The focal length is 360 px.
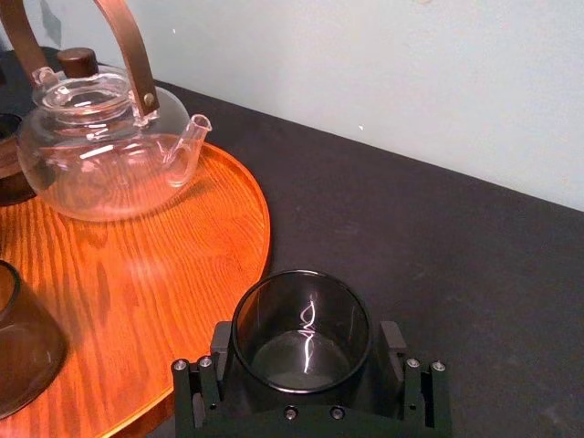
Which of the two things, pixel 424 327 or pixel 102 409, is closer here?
pixel 102 409

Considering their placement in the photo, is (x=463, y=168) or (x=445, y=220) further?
(x=463, y=168)

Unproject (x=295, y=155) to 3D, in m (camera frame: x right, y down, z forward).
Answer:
(0.001, -0.076, 0.396)

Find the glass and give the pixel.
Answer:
(301, 319)

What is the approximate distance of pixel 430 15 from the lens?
1.033 feet

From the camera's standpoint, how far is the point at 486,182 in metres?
0.357

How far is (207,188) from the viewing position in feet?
1.133

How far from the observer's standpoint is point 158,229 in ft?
0.993

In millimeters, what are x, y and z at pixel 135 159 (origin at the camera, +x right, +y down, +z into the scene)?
(-123, -51, 278)

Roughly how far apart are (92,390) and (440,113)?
0.366 meters

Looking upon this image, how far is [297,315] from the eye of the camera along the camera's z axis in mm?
204

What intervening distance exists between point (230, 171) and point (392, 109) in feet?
0.604

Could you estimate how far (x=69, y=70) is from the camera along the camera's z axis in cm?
26.7

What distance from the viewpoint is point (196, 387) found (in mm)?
148

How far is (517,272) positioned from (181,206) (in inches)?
11.06

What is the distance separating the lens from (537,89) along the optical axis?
302 millimetres

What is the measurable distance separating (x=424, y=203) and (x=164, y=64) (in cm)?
44.9

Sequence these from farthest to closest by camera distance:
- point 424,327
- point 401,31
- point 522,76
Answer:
point 401,31, point 522,76, point 424,327
